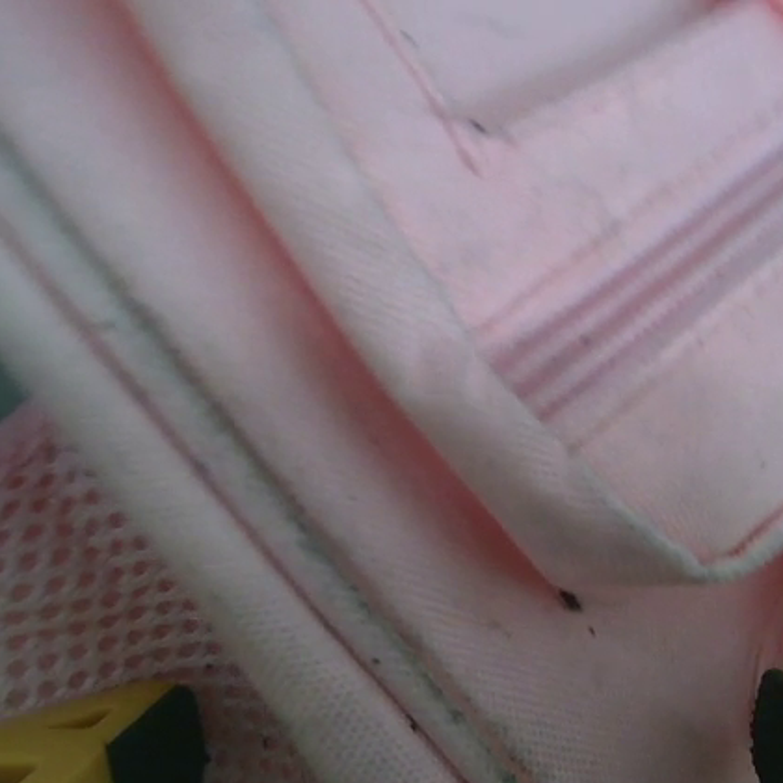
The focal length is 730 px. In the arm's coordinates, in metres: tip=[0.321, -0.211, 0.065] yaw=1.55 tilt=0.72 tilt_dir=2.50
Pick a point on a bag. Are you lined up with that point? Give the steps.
Bag: at (536, 227)
Going straight down, the gripper lands at: (471, 706)
Error right in the image ≈ 0.004 m
Error up in the image ≈ 0.062 m
Image right, in the arm's axes = (cos(yaw), sin(yaw)) = (cos(1.55), sin(1.55)) = (0.021, 1.000)
Image up, in the arm's axes = (-sin(yaw), cos(yaw)) = (-1.000, 0.021)
Move = error right × image right + error up × image up = 0.004 × (0.021, 1.000) + 0.062 × (-1.000, 0.021) = (-0.062, 0.005) m
New position = tip + move = (0.321, -0.211) + (-0.062, 0.005) = (0.259, -0.206) m
Length of the move = √((-0.062)² + 0.005²) = 0.062 m
Lined up (within 0.02 m)? 0.062 ≥ 0.02, so no
